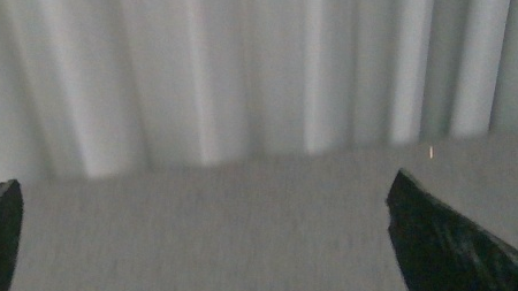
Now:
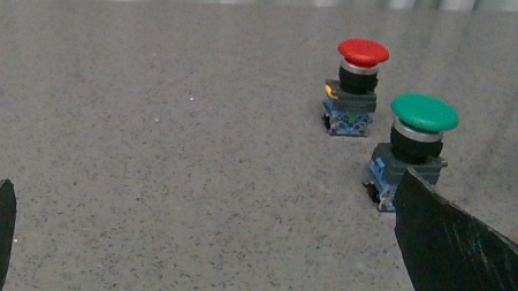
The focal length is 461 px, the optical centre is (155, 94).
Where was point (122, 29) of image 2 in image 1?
[96, 229]
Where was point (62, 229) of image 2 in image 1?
out of view
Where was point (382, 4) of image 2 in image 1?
[384, 133]
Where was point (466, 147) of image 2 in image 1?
out of view
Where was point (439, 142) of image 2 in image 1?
out of view
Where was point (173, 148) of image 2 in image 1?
out of view
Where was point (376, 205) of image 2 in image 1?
out of view
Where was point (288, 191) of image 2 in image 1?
out of view
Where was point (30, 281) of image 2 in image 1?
out of view
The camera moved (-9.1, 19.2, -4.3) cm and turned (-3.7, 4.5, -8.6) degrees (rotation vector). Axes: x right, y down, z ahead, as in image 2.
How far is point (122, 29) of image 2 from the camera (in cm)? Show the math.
Match in image 1: (96, 229)
Lens distortion: small
With the camera's turn undone = (96, 229) rotated by (3.7, -4.5, 8.6) degrees = (43, 186)
Shift in y = 186 - 29 = 157 px
Pixels from centre = 186 - 94 = 92 px
Depth = (focal length * move down - pixels from centre * move ahead) / shift = (461 * 19.2 - 92 * (-4.3)) / 157 = (8851.2 - (-395.6)) / 157 = 9246.8 / 157 = 58.9 cm
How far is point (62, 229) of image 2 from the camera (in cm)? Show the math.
Match in image 1: out of view, so can't triangulate
Estimated depth ~ 29.1 cm
